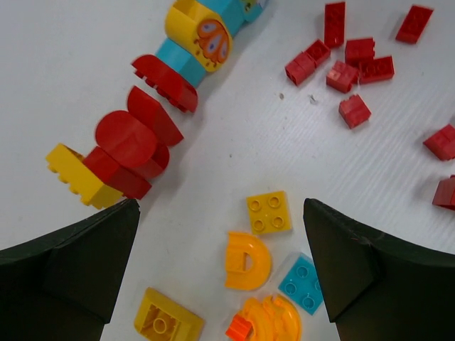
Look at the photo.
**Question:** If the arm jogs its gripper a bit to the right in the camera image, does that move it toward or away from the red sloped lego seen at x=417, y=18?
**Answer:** Toward.

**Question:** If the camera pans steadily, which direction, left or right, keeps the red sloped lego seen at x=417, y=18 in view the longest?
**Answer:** Right.

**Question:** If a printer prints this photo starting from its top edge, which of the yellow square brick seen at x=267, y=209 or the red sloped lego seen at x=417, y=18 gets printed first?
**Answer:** The red sloped lego.

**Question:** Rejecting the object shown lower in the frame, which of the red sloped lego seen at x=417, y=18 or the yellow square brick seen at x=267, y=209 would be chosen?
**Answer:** The red sloped lego.

